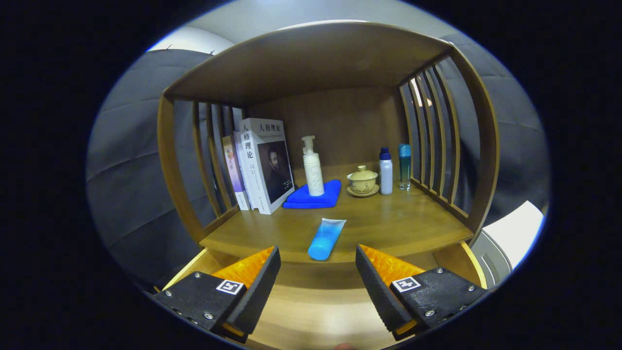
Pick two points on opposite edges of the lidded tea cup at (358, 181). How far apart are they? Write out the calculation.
Real size ≈ 7.1 cm
Endpoints: (348, 181), (376, 181)
Apparent size = 376 - 348 = 28 px
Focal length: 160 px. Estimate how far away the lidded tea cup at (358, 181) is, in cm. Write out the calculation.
Depth = focal length · real size / apparent size = 160 · 7.1 / 28 = 40.6 cm
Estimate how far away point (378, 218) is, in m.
0.280
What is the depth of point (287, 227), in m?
0.302
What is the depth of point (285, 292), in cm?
19.1
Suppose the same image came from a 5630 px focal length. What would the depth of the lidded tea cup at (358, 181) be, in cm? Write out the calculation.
Depth = focal length · real size / apparent size = 5630 · 7.1 / 28 = 1427.6 cm
